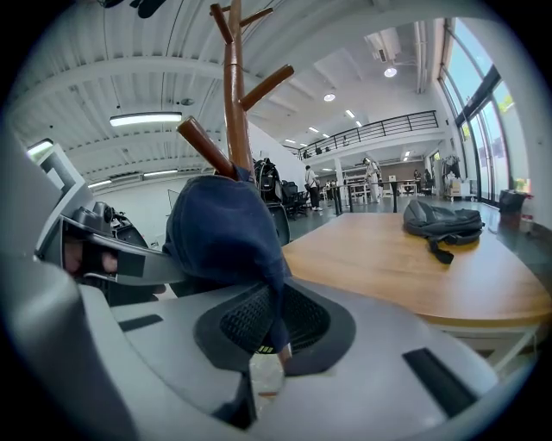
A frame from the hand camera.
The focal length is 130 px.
- Which one's further back, the spot at x=386, y=248 or the spot at x=291, y=206?
= spot at x=291, y=206
- Depth estimate for the spot at x=355, y=288, please. In inches, please. Leave out the unit.
= 11.3
- Is the spot at x=316, y=234 in front of the spot at x=188, y=146, as seen from the camera? Return a boolean.
= True
- Checking: how far is the spot at x=316, y=234 from the spot at x=291, y=206? In inches, please. Leave out the unit.
= 124.5
- For the log: distance between the spot at x=320, y=217 and the spot at x=188, y=146? In inches, please. Leave out the unit.
= 172.0
- Depth reading at the spot at x=275, y=175? In inches, please. Leave out the unit.
= 46.9
- What's the z-distance of the spot at x=320, y=217 from the camera? In inches, please. Leave out the unit.
= 130.8
